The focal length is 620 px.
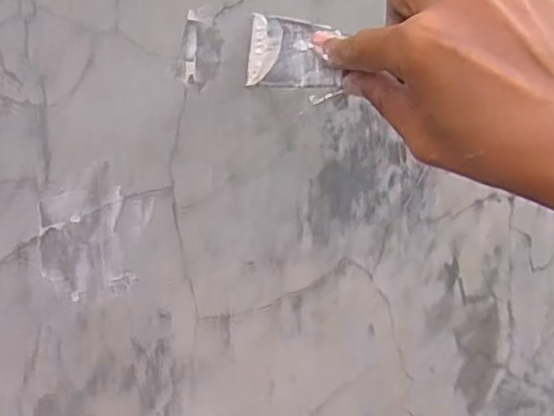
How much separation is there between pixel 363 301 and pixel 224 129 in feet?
0.567

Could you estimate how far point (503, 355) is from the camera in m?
0.578

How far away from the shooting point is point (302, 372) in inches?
16.33

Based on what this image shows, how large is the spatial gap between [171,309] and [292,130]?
12.6cm

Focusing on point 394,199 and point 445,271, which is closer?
point 394,199

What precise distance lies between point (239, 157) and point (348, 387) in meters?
0.201

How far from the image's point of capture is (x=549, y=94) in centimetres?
22.2

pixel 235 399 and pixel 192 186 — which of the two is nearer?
pixel 192 186

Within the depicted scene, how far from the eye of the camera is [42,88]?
275 millimetres

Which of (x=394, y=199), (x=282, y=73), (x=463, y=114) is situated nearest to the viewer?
(x=463, y=114)

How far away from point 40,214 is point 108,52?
0.082 metres

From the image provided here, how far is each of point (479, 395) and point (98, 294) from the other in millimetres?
392

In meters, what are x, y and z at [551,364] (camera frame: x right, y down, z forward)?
(0.282, 0.160, 0.642)

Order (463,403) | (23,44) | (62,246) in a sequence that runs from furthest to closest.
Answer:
1. (463,403)
2. (62,246)
3. (23,44)

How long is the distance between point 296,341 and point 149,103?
7.31 inches

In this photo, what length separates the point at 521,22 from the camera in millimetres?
230

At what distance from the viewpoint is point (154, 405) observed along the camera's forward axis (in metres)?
0.349

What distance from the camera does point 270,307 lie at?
1.271ft

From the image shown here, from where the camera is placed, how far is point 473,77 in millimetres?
227

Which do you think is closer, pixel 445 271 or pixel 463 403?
pixel 445 271

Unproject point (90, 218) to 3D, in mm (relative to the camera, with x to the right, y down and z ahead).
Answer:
(-91, 5, 301)

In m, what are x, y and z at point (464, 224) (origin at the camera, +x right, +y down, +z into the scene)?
(0.148, 0.013, 0.493)

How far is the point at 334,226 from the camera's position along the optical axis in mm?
408
